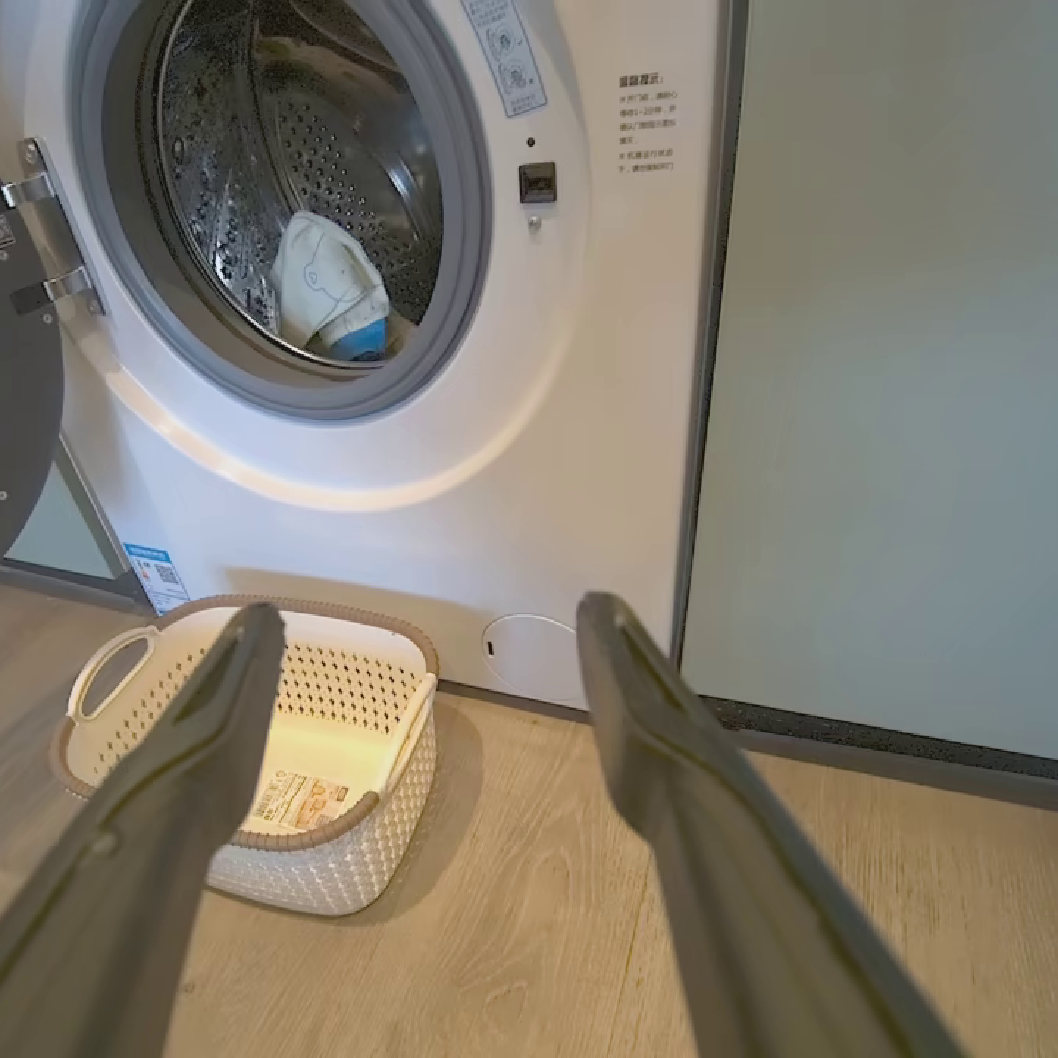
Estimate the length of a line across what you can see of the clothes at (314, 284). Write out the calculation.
Actual size: about 11.2 cm
Edge pixels: (273, 280), (387, 293)
Size in the image = sqrt((387 - 273)^2 + (293 - 280)^2) = 115 px
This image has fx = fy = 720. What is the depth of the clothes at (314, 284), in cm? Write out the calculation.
Distance = focal length * actual size / size in the image = 720 * 11.2 / 115 = 70.1 cm
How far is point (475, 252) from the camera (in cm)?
47.2
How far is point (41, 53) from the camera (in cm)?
50.5
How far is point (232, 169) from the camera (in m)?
0.65
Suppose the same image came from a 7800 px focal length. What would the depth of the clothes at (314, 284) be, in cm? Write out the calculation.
Distance = focal length * actual size / size in the image = 7800 * 11.2 / 115 = 759.7 cm
